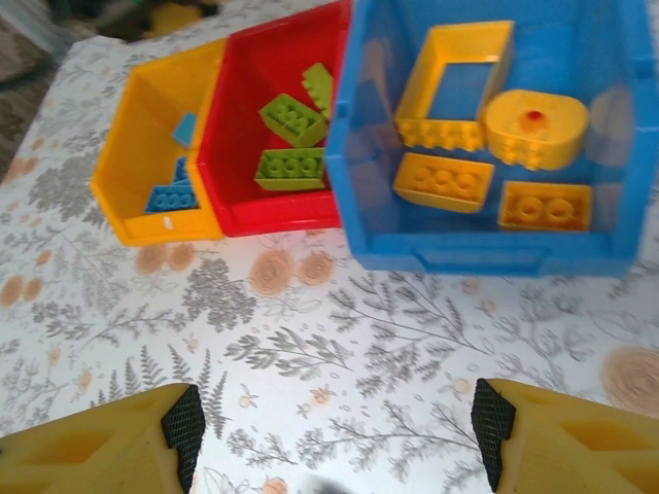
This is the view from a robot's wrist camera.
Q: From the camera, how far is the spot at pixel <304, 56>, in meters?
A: around 0.365m
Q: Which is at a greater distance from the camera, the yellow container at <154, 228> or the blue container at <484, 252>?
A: the yellow container
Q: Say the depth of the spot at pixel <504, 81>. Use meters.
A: around 0.317m
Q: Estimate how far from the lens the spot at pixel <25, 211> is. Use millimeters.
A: around 533mm
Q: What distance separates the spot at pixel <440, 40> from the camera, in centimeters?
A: around 33.3cm
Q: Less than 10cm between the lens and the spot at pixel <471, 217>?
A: no
